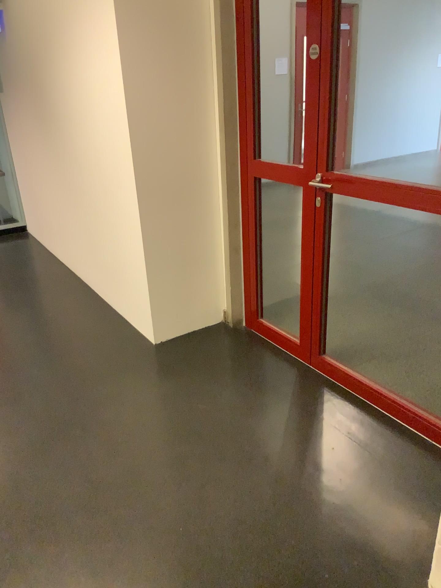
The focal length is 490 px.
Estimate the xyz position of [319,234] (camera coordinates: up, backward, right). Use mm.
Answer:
(266, -2439, 498)

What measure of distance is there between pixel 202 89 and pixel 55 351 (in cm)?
181

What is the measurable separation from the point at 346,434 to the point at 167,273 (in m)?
1.40

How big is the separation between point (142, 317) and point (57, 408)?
0.82 metres

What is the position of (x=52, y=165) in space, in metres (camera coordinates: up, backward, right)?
(1.02, -4.06, -1.39)

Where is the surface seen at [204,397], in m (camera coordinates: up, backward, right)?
(-0.57, -2.55, -0.08)

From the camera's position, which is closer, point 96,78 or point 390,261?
point 96,78

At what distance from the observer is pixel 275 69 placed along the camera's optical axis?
291 centimetres

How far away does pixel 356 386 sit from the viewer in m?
2.50

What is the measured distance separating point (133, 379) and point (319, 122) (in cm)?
166

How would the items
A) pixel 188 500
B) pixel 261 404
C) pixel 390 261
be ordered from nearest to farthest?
pixel 188 500 < pixel 261 404 < pixel 390 261

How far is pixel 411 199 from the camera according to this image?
196 centimetres

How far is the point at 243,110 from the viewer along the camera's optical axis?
2.69m

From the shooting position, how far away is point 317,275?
2496 millimetres

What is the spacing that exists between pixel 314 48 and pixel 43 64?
89.5 inches

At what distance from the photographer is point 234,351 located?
296 cm

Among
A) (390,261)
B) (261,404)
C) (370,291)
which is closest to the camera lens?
(261,404)

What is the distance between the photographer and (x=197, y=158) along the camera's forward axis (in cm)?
287

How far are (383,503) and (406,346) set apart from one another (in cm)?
124

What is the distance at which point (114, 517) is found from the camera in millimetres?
1864

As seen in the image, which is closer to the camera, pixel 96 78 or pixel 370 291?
pixel 96 78

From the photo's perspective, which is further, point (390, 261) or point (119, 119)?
point (390, 261)

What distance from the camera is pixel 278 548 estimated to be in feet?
5.60
